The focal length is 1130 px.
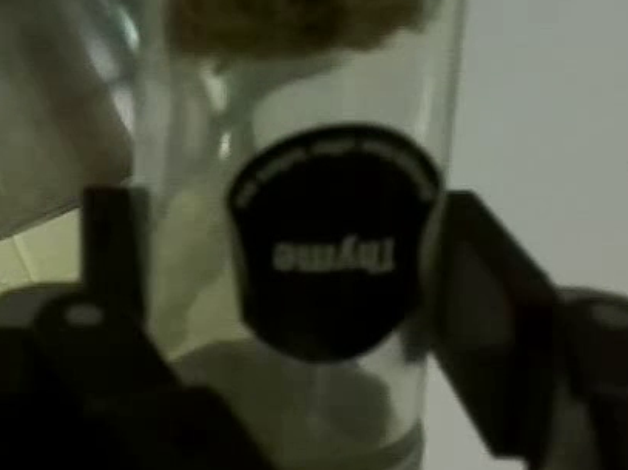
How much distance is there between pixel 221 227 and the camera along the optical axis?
0.481 ft

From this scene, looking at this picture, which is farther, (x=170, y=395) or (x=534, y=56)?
(x=534, y=56)

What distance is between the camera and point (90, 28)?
0.338 m

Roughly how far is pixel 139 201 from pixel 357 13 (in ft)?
0.128

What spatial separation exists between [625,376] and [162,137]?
0.060 m

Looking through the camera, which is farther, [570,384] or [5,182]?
[5,182]

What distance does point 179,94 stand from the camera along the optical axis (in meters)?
0.142

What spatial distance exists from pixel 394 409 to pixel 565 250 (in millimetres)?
450

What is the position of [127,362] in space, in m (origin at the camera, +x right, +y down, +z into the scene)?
(-0.019, 0.013, 0.116)

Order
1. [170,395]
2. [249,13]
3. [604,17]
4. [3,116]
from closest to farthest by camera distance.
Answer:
[170,395] → [249,13] → [3,116] → [604,17]

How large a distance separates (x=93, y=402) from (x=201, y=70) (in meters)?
0.052

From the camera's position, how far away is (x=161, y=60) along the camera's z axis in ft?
0.467

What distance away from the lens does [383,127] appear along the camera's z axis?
0.472 feet

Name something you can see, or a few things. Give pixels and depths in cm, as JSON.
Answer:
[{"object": "readable label", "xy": [337, 244], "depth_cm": 14.8}]

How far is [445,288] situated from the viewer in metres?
0.169

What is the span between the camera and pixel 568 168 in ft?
1.901

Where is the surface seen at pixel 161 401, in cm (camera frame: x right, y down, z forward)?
(-1.4, 1.5, 10.3)

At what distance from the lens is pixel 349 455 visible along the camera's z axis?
0.157 metres
